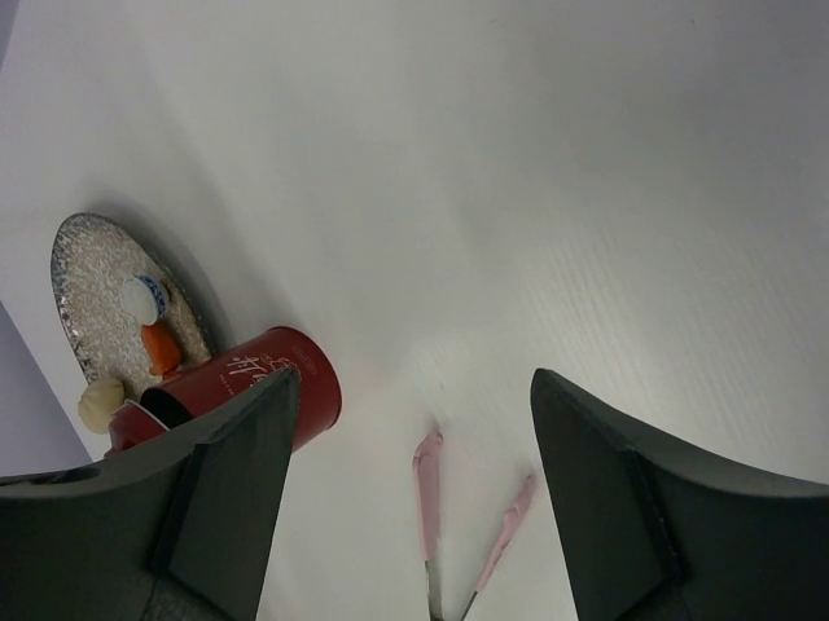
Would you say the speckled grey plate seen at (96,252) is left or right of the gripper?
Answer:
left
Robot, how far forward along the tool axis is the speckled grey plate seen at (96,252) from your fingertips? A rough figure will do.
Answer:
approx. 27 cm
